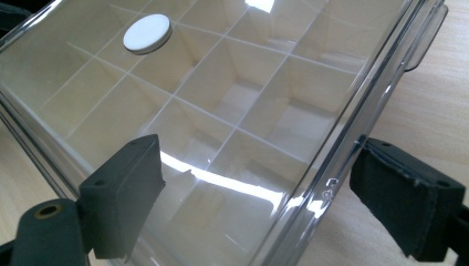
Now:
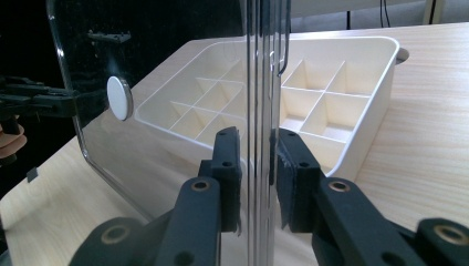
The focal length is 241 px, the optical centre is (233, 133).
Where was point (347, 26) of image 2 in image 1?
out of view
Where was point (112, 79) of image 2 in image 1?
out of view
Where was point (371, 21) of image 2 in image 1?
out of view
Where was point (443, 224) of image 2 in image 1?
on the gripper
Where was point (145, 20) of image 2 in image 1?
out of view
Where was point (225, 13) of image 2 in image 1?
out of view
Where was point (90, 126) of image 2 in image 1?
out of view
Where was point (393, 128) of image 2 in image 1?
[383, 118]
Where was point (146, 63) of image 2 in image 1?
out of view
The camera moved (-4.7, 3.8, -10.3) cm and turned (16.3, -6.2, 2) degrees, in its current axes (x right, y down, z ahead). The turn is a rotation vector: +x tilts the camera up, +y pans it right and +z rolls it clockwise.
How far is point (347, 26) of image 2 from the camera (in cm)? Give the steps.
Same point in image 1: out of view, so can't triangulate
Estimated depth ≈ 167.2 cm
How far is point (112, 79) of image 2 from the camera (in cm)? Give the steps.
Same point in image 1: out of view, so can't triangulate
Estimated depth ≈ 21.9 cm
